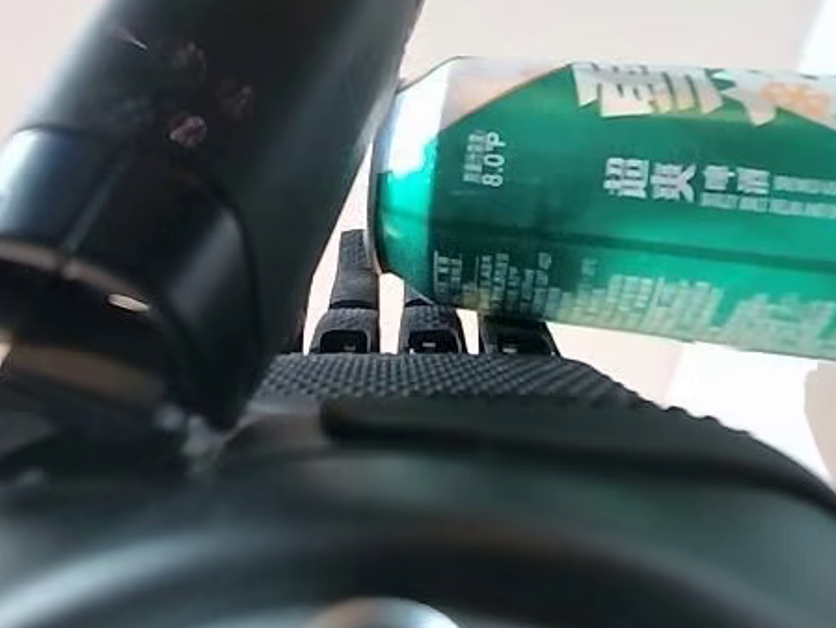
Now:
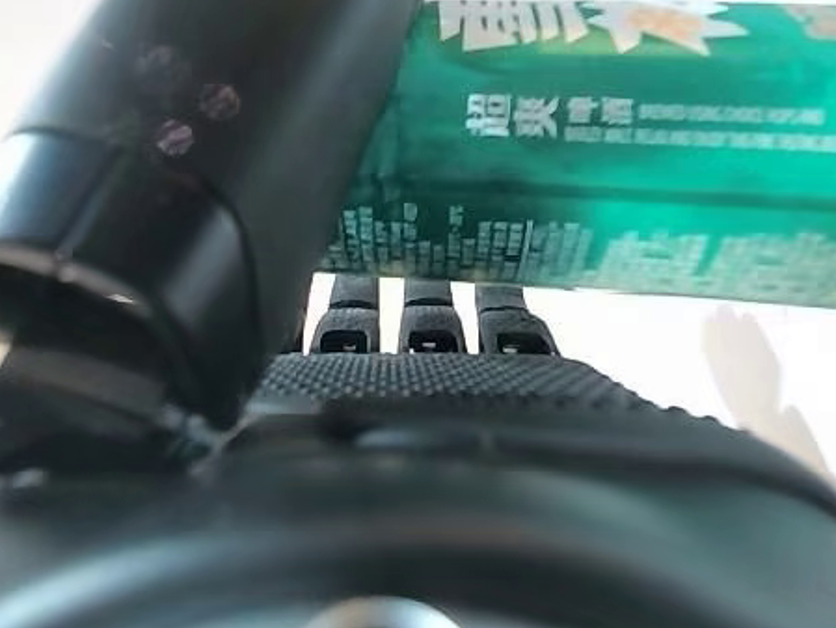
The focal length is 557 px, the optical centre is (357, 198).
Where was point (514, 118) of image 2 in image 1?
[652, 181]
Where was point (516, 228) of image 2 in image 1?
[647, 283]
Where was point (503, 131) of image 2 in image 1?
[641, 193]
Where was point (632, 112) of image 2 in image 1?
[767, 183]
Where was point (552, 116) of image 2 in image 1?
[689, 182]
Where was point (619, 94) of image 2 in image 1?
[754, 165]
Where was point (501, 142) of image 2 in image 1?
[639, 203]
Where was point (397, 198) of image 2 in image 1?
[532, 248]
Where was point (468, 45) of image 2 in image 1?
[606, 111]
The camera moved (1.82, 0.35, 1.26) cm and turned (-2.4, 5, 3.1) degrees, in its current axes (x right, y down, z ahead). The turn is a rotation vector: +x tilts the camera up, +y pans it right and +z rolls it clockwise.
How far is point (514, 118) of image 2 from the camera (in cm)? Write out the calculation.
Same point in image 1: (652, 181)
Lens distortion: small
Without the rotation = (652, 181) rotated by (2.4, -5, -3.1) degrees = (591, 145)
Shift in x = 591 - 514 = 77 px
Pixels from centre = 591 - 357 = 234 px
Depth = (focal length * move right - pixels from centre * move ahead) / shift = (557 * 1.82 - 234 * 1.26) / 77 = (1013.74 - 294.84) / 77 = 718.9 / 77 = 9.3 cm
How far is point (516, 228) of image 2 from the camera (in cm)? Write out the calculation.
Same point in image 1: (647, 283)
Lens distortion: small
Without the rotation = (647, 283) rotated by (2.4, -5, -3.1) degrees = (590, 243)
Shift in x = 590 - 516 = 74 px
Pixels from centre = 590 - 357 = 233 px
Depth = (focal length * move right - pixels from centre * move ahead) / shift = (557 * 1.82 - 233 * 1.26) / 74 = (1013.74 - 293.58) / 74 = 720.16 / 74 = 9.7 cm
